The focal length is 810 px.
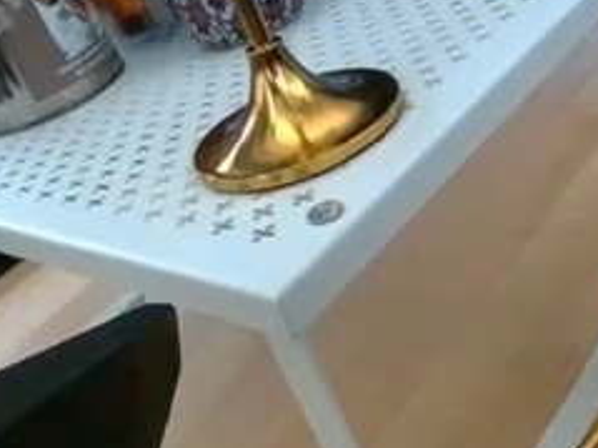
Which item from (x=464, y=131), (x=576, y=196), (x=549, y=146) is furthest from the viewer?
(x=549, y=146)

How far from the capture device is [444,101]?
0.783ft

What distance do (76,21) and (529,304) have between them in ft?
0.801

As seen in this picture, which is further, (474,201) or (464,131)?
(474,201)

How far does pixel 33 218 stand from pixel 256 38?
0.096 meters

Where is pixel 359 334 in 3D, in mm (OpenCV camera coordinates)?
(32, 56, 418)

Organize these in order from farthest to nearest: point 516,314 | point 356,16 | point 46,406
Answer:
point 516,314
point 356,16
point 46,406

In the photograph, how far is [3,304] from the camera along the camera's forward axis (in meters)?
0.587

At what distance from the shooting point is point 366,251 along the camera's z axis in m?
0.207

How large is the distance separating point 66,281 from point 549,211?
332 millimetres

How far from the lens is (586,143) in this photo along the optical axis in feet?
1.595

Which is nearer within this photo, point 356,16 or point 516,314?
point 356,16

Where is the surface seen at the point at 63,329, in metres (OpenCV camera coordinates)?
(-0.144, 0.065, 0.526)

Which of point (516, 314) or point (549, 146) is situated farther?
point (549, 146)

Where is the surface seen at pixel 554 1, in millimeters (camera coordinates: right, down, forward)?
(90, -78, 273)

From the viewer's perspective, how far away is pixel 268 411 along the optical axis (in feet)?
1.298

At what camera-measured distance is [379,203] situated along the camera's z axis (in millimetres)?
207

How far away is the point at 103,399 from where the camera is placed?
0.089 meters

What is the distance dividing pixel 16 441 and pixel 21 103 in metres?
0.295

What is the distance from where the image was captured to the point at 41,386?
0.082m

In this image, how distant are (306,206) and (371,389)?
0.188 metres

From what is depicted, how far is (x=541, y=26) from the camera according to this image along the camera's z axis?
25.7 centimetres

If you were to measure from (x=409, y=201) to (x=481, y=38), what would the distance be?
0.085m
